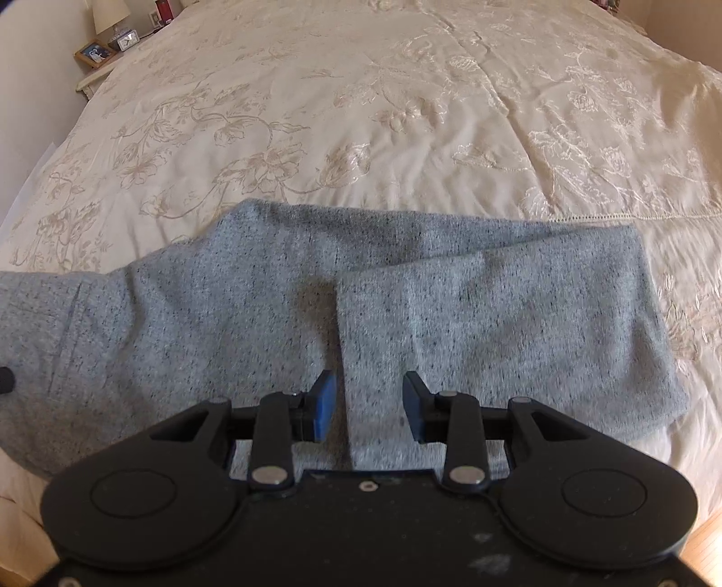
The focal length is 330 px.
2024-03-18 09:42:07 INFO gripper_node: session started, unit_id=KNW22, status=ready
**Question:** Work out how far pixel x=621, y=105 is from the camera's viewpoint.
**Answer:** 37.9 centimeters.

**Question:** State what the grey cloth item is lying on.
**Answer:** The grey cloth item is lying on a bed with a cream floral cover.

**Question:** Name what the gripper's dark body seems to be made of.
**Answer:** Black plastic

**Question:** between pixel x=145, y=56 and pixel x=306, y=303 which is further from camera
**Answer:** Pixel x=145, y=56.

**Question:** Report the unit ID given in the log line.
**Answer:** The unit ID is KNW22.

**Question:** Which object lies further away from the lens, pixel x=529, y=450 or pixel x=393, y=299?
**Answer:** Pixel x=393, y=299.

**Question:** Need to know the nearer one: the bed @ x=384, y=90 or the pants @ x=225, y=307.
**Answer:** The pants.

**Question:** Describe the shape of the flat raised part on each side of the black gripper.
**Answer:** Each one is round, like a disc.

